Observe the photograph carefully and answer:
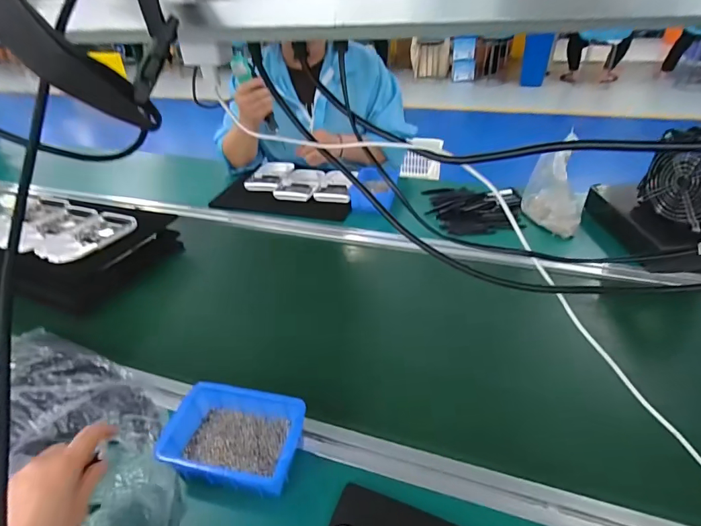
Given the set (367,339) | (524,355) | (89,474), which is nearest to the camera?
(89,474)

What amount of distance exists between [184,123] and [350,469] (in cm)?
90.3

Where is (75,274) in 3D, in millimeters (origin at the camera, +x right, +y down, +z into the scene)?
(-459, 20, 670)

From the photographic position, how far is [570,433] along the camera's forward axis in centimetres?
56.3

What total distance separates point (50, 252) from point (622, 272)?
1.006 m

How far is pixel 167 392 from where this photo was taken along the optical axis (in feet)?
1.793

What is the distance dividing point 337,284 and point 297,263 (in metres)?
0.095

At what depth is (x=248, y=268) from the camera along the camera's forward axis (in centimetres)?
81.2

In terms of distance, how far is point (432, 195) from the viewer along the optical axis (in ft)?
3.148

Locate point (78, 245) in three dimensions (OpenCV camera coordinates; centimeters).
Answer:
(-48.0, -3.1, 70.9)

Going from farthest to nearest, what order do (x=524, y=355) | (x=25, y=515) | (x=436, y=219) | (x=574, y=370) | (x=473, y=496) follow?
(x=436, y=219) → (x=524, y=355) → (x=574, y=370) → (x=473, y=496) → (x=25, y=515)

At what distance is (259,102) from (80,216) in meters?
0.439

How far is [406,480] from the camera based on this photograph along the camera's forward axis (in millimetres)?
460

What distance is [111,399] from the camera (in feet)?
1.650

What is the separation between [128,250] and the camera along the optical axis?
0.737 metres

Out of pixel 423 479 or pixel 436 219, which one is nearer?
pixel 423 479

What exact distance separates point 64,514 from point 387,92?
1.000 metres

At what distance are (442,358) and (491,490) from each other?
11.58 inches

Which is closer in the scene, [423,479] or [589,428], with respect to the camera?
[423,479]

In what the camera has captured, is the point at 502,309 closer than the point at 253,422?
No

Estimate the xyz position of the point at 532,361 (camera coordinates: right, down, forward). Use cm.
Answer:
(28.0, 15.3, 61.9)

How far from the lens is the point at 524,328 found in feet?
2.060

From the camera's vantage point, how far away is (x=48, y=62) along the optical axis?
21.9 centimetres
